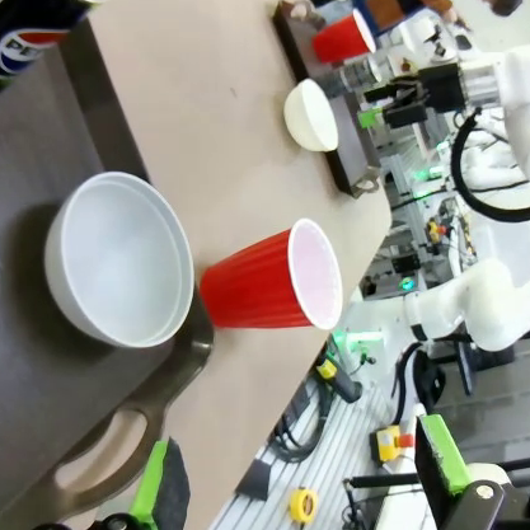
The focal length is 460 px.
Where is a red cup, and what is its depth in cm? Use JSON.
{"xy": [282, 281], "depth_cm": 35.7}
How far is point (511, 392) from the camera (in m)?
3.259
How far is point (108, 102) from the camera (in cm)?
32.6
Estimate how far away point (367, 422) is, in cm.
105.8
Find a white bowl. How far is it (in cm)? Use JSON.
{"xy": [118, 262], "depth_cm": 30.8}
